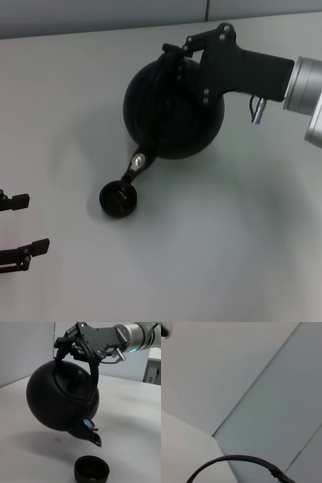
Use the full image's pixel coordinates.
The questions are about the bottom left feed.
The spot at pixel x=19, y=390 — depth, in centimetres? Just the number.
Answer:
63.5
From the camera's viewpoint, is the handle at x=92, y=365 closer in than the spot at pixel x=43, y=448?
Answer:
Yep.
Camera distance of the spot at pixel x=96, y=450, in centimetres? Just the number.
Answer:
39.4
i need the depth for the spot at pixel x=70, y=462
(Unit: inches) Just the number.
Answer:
14.1
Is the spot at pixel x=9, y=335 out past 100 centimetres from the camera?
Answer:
Nope.
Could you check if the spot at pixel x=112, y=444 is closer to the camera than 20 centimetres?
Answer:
Nope.
